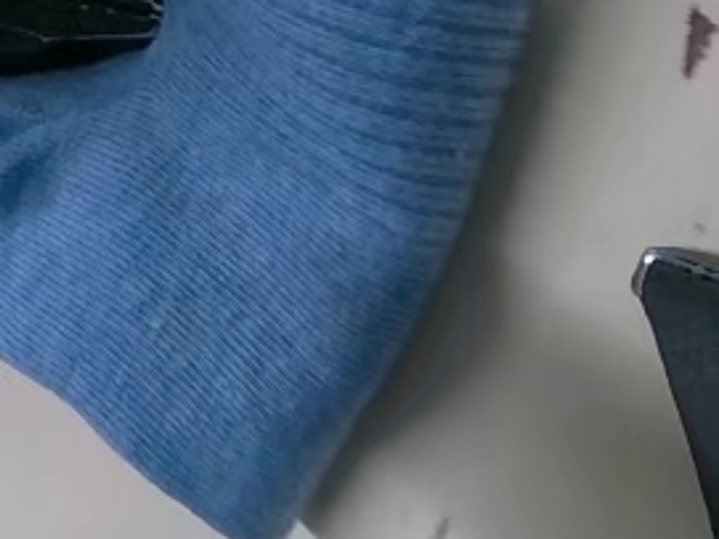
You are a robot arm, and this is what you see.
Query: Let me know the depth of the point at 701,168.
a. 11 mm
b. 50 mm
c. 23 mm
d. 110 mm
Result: d
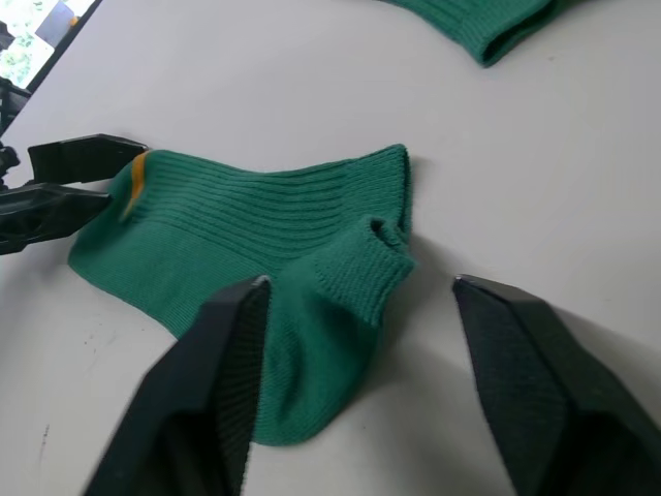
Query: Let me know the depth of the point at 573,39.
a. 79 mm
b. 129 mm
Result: b
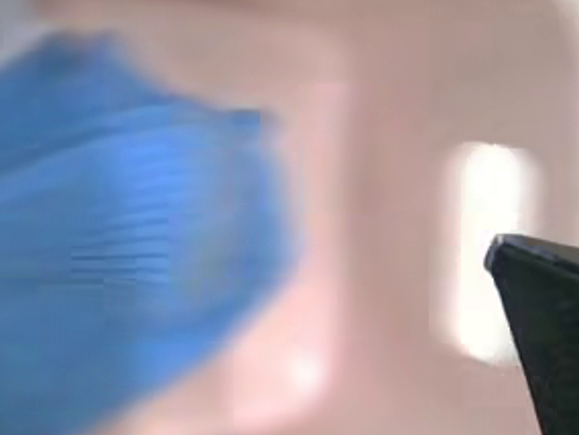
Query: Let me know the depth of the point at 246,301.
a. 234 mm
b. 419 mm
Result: a
